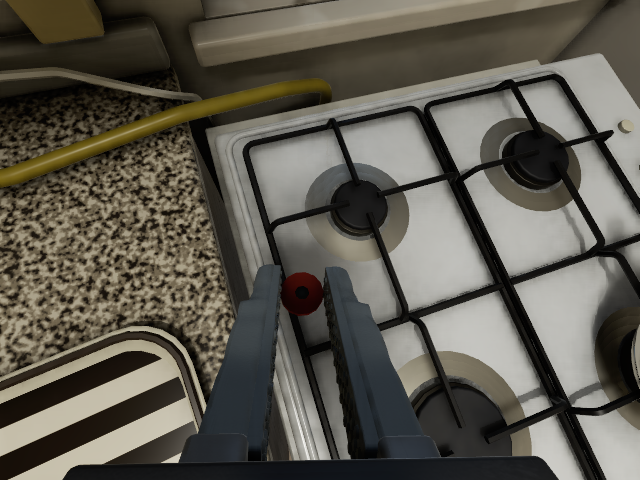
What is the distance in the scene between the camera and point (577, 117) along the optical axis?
42.4cm

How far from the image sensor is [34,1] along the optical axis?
263mm

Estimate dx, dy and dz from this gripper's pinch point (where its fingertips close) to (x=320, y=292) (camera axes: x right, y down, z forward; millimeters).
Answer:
(9, 6, 0)

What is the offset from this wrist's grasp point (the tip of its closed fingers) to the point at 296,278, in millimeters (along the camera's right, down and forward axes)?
(-3, -1, 2)

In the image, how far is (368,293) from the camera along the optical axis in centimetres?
33.2

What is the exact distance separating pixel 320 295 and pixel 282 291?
1.9 cm

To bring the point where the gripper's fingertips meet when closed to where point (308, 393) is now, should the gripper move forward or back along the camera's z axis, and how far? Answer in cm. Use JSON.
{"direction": "forward", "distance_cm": 13.3}

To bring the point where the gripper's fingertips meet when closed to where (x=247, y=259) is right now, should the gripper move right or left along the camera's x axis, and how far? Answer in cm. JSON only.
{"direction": "left", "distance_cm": 6.5}

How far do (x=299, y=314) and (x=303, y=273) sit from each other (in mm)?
21

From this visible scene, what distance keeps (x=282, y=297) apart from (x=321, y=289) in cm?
2.0

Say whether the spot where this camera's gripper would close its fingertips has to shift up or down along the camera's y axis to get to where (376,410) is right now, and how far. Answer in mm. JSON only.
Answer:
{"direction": "down", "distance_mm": 20}

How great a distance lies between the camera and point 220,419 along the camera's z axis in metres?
0.074

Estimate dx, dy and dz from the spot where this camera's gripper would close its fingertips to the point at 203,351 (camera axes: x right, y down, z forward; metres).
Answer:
(-0.094, 0.078, 0.123)

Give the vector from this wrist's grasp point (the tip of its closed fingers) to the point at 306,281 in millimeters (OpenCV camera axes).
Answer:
(2, 1, 2)

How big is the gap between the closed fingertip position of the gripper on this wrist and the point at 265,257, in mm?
173

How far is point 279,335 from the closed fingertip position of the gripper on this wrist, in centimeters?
16.0

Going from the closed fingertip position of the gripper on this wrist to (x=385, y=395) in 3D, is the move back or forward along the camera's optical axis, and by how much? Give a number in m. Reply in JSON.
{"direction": "back", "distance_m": 0.083}

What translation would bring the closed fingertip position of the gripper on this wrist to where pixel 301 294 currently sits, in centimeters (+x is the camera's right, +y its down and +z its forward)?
(0.0, 0.7, -0.2)

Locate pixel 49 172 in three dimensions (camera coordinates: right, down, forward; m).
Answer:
(-0.264, -0.066, 0.320)

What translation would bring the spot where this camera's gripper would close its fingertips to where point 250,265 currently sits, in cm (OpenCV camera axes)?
(-6.1, 0.5, 16.4)
